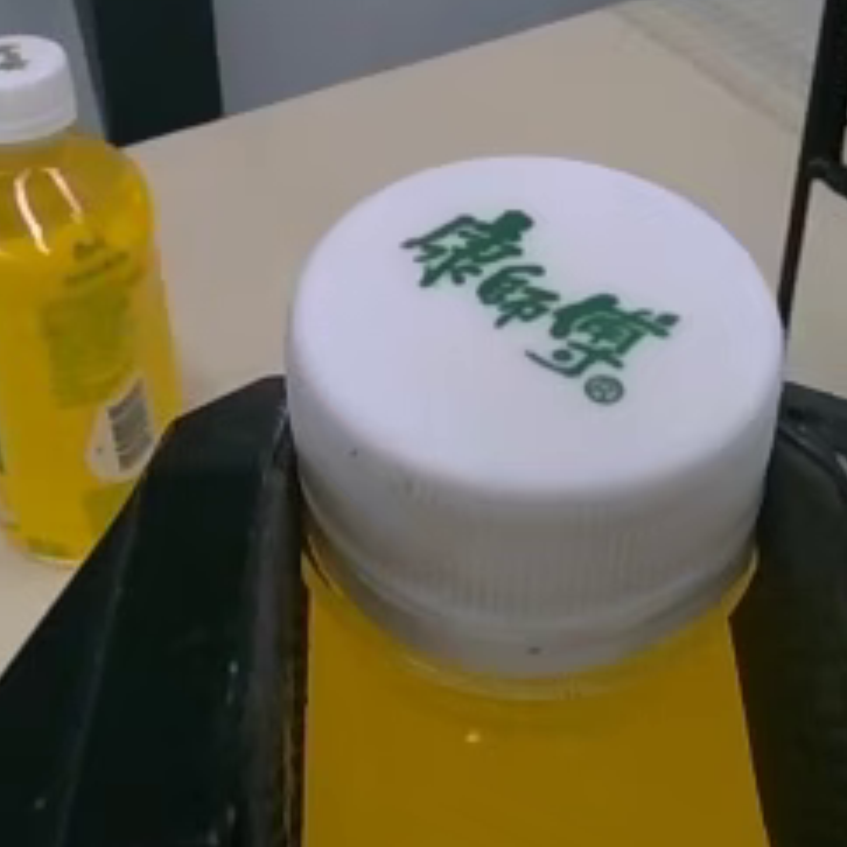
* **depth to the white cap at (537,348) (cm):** 8.1
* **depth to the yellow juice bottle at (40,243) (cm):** 34.6
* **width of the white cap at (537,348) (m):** 0.028
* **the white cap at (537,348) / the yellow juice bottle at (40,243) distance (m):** 0.283
